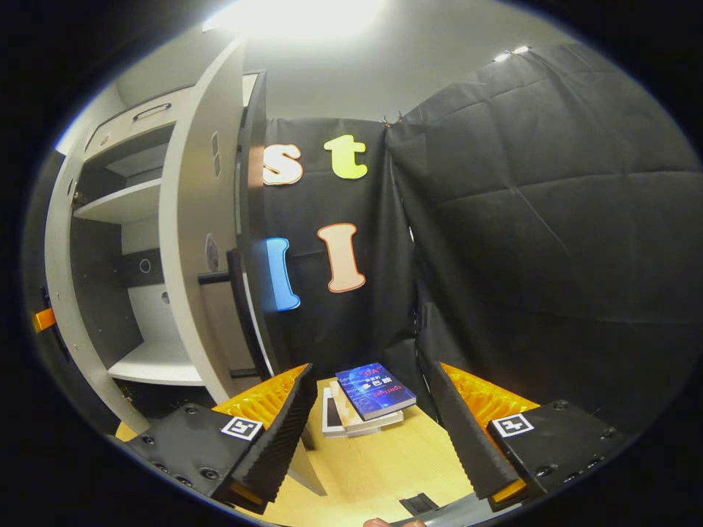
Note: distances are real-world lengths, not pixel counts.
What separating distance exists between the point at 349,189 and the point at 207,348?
97.3 centimetres

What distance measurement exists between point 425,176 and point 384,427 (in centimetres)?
101.8

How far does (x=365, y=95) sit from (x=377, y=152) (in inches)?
19.73

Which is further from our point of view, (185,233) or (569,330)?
(569,330)

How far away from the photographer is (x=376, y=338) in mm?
1056

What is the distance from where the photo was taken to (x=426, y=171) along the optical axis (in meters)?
0.820

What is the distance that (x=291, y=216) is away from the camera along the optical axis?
0.896 metres

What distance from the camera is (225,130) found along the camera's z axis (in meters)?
0.231

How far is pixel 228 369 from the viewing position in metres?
0.166

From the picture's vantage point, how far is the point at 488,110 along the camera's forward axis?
1.557 ft

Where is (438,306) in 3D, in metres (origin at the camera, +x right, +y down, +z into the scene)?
(0.375, 0.212, 0.956)

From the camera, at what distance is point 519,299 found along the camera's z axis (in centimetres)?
53.0

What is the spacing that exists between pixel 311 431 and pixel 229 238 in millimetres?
685

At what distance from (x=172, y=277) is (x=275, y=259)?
72.8 centimetres

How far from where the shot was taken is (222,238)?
244mm

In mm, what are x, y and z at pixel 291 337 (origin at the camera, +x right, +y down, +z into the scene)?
(-245, 335, 882)

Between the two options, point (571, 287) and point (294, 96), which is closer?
point (571, 287)

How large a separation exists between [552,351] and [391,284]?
0.740m

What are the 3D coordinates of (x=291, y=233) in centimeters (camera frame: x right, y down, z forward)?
(-23.8, -13.5, 89.4)

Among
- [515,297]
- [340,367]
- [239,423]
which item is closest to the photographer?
[239,423]

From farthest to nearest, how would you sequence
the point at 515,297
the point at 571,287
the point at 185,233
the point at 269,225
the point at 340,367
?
the point at 340,367, the point at 269,225, the point at 515,297, the point at 571,287, the point at 185,233

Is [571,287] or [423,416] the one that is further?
[423,416]

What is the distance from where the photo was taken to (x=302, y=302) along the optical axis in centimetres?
90.8
